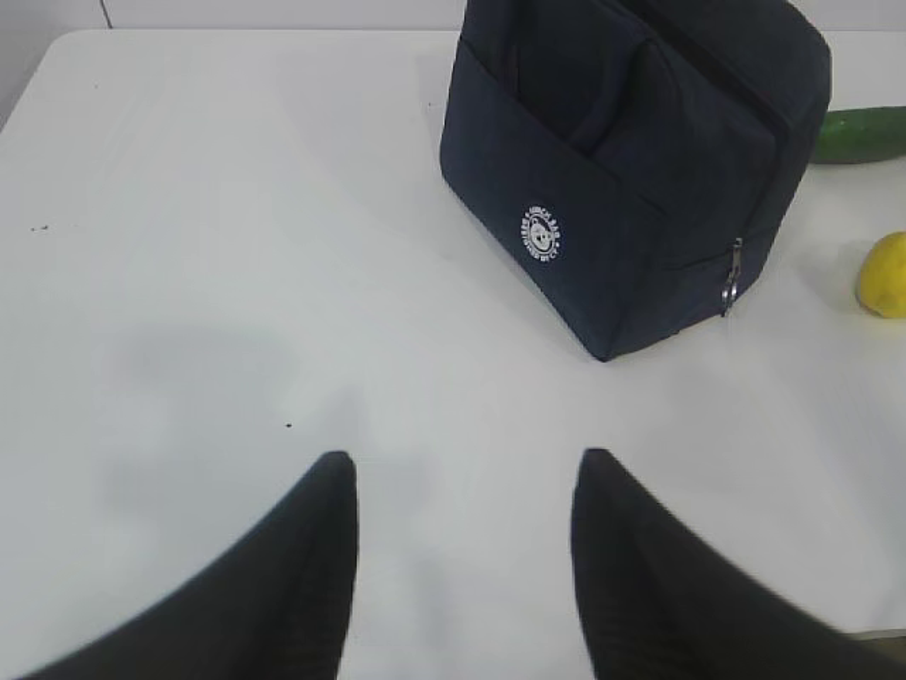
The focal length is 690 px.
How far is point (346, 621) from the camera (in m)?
0.11
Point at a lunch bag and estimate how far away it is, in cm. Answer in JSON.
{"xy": [623, 170], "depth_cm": 36.4}
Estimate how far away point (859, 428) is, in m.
0.42
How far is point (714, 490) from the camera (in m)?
0.39
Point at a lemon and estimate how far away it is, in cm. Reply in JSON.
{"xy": [885, 274], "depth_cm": 46.1}
